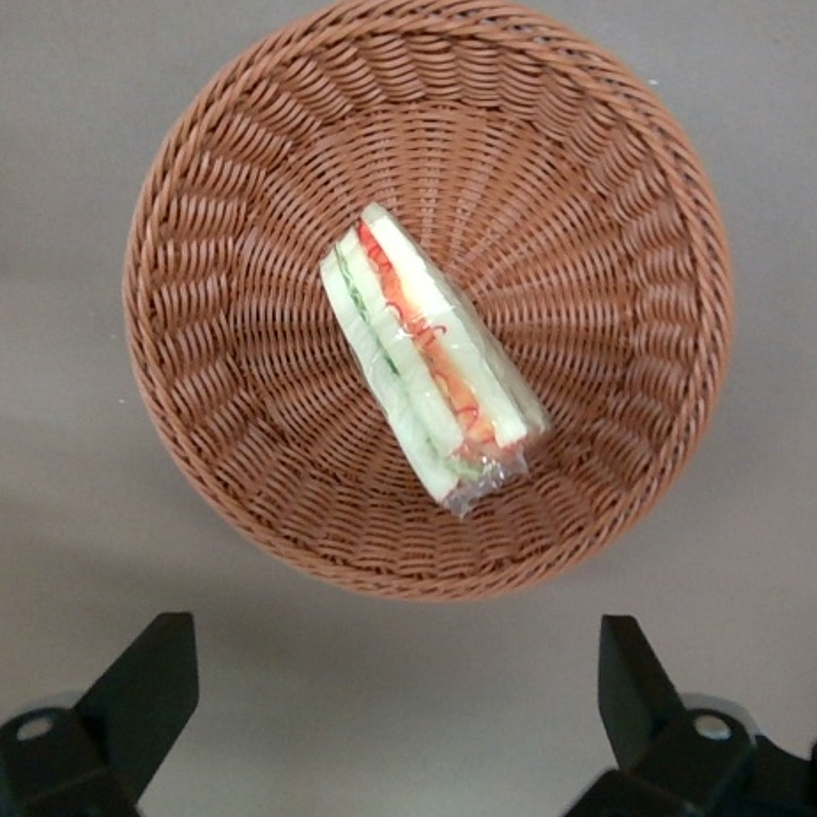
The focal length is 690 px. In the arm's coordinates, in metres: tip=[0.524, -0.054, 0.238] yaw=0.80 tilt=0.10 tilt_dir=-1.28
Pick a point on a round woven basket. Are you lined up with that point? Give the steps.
Round woven basket: pixel (237, 184)
Spot straight below the gripper: (434, 468)
Gap right in the picture ~ -0.104 m
Gap up in the picture ~ 0.113 m
Picture right, in the arm's axes = (cos(yaw), sin(yaw)) = (cos(0.80), sin(0.80)) = (0.697, 0.717)
Picture up, in the arm's axes = (-sin(yaw), cos(yaw)) = (-0.717, 0.697)
Move = gap right * picture right + gap up * picture up = -0.104 * (0.697, 0.717) + 0.113 * (-0.717, 0.697) = (-0.154, 0.004) m
Target = tip + move = (0.524, -0.054) + (-0.154, 0.004) = (0.370, -0.050) m
Length of the move = sqrt((-0.154)**2 + 0.004**2) = 0.154 m
Lined up (within 0.02 m)? 0.154 >= 0.02, so no
